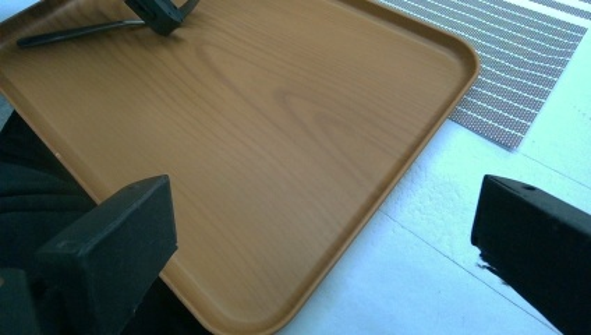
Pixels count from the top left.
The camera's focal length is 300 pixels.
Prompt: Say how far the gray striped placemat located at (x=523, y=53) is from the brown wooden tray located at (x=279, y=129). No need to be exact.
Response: about 20 cm

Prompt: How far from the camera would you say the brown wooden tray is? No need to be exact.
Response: about 22 cm

